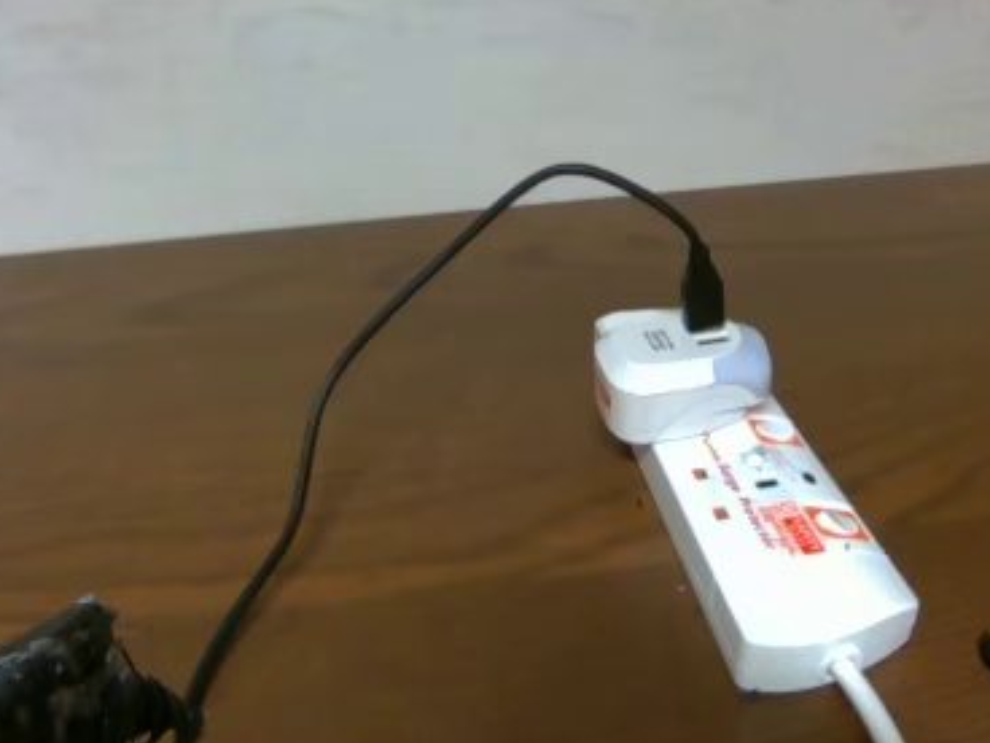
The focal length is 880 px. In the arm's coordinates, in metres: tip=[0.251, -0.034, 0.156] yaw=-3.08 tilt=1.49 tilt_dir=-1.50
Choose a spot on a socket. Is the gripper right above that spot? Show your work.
Socket: pixel (773, 526)
Where the gripper would land: below the picture
Error right in the picture: about 0.080 m
Error up in the picture: about 0.170 m
Picture right, in the arm's axes = (cos(yaw), sin(yaw)) = (cos(-3.08), sin(-3.08)) = (-0.998, -0.062)
Picture up, in the arm's axes = (-sin(yaw), cos(yaw)) = (0.062, -0.998)
Move = error right * picture right + error up * picture up = 0.080 * (-0.998, -0.062) + 0.170 * (0.062, -0.998) = (-0.069, -0.175) m
Goal = tip + move = (0.251, -0.034) + (-0.069, -0.175) = (0.182, -0.209) m
Length of the move = sqrt((-0.069)^2 + (-0.175)^2) = 0.188 m
Lined up (within 0.02 m)? 0.188 >= 0.02, so no
